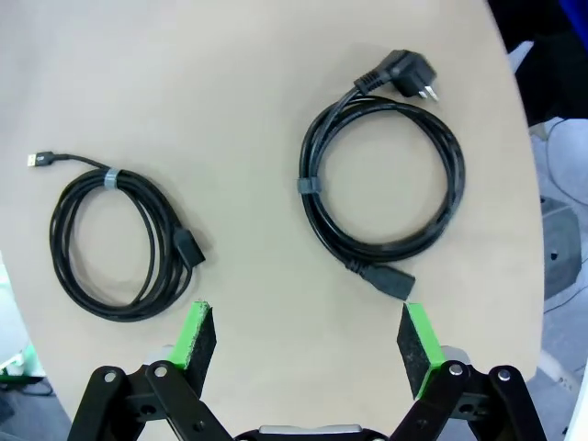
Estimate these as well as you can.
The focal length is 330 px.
I want to know how far the angled plug at (404, 72) is from the camera. In centimetres, please. Round it. Number only.
23

what depth is the spot at pixel (306, 13) at
In centimetres, please. Round it. Number only.
25

What's the camera's distance to the spot at pixel (459, 84)? In centimetres, please. Round it. Number only.
26

How long would a straight line from the angled plug at (404, 72) to the spot at pixel (477, 289) be? In centimetres, please. Round it. Number only.
21

Is the camera more than 46 cm away from the spot at pixel (194, 79)?
No

Could you tell me how far apart the spot at pixel (459, 84) and the spot at pixel (306, 13) really are? In centimetres, please. Round it. Number only.
15

